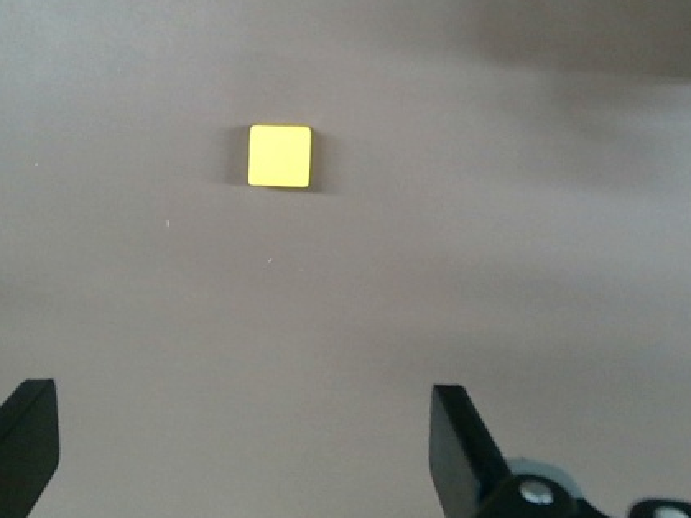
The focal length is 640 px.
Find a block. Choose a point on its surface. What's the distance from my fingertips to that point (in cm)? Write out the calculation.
Where the fingertips would meet: pixel (250, 400), depth: about 16.4 cm
Block: pixel (280, 157), depth: about 52.3 cm
Ahead = object depth - fingertip depth = 52.3 - 16.4 = 35.9 cm
Right of the fingertips: about 0.1 cm
Down from the fingertips: about -6.9 cm
Total distance = sqrt(ahead^2 + right^2 + down^2) = sqrt(35.9^2 + 0.1^2 + (-6.9)^2) = 36.6 cm
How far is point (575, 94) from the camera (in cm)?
56.3
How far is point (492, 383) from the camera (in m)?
0.591
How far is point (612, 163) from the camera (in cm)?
56.9
